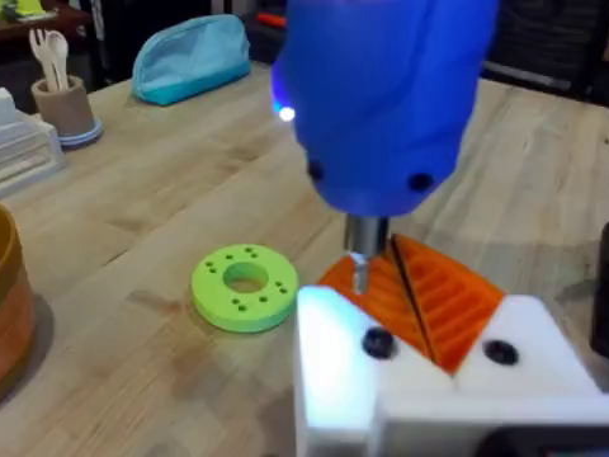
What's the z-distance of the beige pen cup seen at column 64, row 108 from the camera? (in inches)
20.8 in
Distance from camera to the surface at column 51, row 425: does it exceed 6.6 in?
yep
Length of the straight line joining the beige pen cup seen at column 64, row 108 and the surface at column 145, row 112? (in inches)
5.4 in
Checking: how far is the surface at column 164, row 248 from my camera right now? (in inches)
16.8 in
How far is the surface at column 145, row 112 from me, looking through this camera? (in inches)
25.6 in
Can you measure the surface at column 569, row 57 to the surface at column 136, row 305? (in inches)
60.9 in
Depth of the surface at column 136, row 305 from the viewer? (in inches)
14.5 in
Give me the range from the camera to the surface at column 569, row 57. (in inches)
57.3 in
